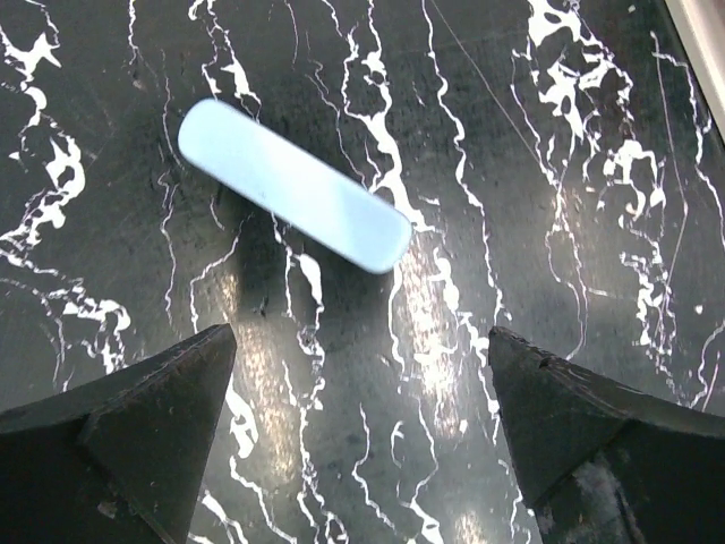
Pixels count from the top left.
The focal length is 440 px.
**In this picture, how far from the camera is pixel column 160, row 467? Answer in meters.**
0.096 meters.

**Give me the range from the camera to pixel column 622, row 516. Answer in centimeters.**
7.2 centimeters.

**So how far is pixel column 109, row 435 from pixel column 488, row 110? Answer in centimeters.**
21.5 centimeters.

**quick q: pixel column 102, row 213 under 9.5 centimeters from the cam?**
No.

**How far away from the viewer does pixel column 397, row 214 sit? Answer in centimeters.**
18.2 centimeters.

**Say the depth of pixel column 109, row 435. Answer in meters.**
0.077 meters.

